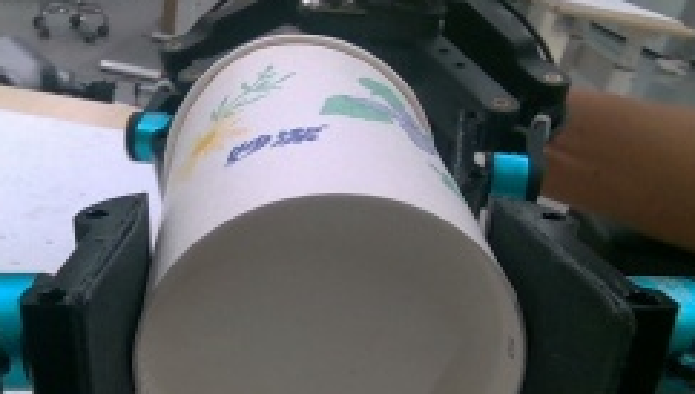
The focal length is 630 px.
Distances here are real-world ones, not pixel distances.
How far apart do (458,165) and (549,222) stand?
0.070 metres

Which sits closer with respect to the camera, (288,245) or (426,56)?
(288,245)

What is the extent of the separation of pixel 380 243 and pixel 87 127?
48.9 cm

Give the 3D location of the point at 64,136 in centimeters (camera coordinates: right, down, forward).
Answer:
(-23.0, -5.0, 48.4)

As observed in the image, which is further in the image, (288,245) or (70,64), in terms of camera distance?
(70,64)

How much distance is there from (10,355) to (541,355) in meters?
0.072

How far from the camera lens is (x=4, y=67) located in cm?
178.5

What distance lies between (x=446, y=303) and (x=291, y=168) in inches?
1.09

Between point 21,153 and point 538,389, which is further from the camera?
point 21,153

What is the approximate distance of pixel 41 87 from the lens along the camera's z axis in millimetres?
1850

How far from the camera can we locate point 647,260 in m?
0.383

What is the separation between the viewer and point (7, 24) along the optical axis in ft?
9.768

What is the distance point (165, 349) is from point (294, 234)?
0.079 feet

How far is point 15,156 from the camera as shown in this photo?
0.434 meters

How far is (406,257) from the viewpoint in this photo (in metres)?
0.083

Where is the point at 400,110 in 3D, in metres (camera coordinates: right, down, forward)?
(0.010, -0.017, 0.127)

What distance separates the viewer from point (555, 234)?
0.094 metres

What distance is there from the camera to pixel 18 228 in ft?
1.150

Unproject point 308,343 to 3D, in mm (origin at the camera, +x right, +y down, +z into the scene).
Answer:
(-5, 20, 84)

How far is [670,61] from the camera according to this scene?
4.667 meters

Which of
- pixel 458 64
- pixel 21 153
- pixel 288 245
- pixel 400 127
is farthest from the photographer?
pixel 21 153

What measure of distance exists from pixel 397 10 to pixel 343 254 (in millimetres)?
144

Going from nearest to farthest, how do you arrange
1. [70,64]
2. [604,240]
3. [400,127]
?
[400,127] < [604,240] < [70,64]
